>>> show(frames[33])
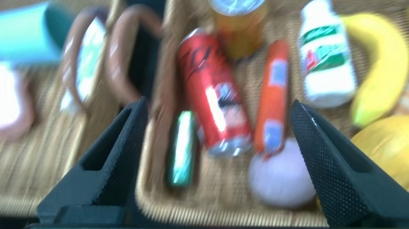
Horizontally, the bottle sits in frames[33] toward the right.
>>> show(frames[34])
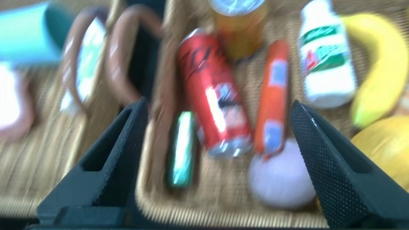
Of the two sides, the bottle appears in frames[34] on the right.
